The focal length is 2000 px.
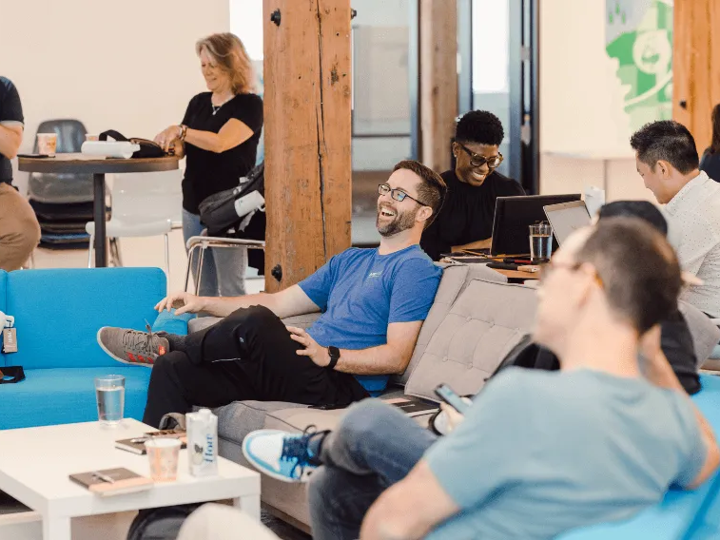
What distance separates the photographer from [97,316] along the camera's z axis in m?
7.37

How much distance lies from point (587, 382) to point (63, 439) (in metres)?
2.93

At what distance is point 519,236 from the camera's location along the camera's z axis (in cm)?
819

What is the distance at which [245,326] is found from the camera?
6.16m

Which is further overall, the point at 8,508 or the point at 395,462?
the point at 8,508

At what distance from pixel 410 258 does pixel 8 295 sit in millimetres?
1627

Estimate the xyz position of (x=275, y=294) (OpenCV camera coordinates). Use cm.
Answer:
(-30, 9, 716)

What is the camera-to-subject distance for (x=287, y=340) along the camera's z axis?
618 centimetres

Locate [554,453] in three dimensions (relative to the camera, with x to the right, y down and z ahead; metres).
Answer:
(0.27, 0.25, 2.77)

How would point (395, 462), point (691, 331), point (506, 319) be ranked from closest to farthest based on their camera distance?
point (395, 462), point (691, 331), point (506, 319)

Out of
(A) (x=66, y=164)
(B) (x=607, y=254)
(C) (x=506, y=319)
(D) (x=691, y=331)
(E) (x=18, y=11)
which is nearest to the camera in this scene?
(B) (x=607, y=254)

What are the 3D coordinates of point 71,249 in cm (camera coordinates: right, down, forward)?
(-190, -13, 1314)

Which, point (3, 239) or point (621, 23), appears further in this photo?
point (621, 23)

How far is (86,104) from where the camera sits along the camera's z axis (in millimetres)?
14090

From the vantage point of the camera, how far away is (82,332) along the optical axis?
7339mm

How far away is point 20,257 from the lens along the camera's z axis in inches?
399

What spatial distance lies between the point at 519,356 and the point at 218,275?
5.41 meters

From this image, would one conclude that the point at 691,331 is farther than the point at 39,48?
No

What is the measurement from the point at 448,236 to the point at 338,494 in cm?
483

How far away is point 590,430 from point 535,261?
5086 millimetres

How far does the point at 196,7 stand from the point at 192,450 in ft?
32.6

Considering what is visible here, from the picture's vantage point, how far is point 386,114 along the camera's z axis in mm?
15644

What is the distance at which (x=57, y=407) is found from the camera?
21.3 ft
